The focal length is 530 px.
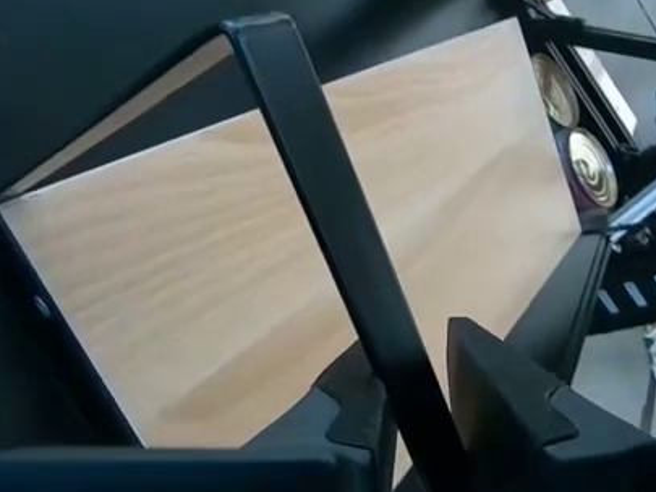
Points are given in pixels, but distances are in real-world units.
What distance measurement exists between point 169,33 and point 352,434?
326 millimetres

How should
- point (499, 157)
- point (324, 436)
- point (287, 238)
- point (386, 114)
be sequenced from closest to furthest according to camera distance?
point (324, 436)
point (287, 238)
point (386, 114)
point (499, 157)

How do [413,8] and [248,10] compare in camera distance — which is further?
[413,8]

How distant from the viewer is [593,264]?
548mm

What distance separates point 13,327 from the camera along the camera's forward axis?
9.46 inches

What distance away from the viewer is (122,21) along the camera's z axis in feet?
1.04

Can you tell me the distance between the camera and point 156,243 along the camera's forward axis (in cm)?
24.8

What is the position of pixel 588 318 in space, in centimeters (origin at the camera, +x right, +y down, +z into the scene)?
(26.6, 7.3, 51.0)

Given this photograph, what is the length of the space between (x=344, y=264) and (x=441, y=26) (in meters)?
0.50

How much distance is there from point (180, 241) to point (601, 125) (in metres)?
0.60

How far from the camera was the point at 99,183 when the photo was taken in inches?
9.46

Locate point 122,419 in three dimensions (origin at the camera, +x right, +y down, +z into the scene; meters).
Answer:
(-0.084, 0.072, 0.223)

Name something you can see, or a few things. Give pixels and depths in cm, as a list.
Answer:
- board (279, 266): 28.4 cm
- thin black bar (344, 266): 7.9 cm

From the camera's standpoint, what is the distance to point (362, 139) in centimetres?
34.6

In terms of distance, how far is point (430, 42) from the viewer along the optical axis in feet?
1.62

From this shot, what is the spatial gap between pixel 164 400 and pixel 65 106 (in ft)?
0.53

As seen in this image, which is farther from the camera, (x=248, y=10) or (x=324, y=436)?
(x=248, y=10)

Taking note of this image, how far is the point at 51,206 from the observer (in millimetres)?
226
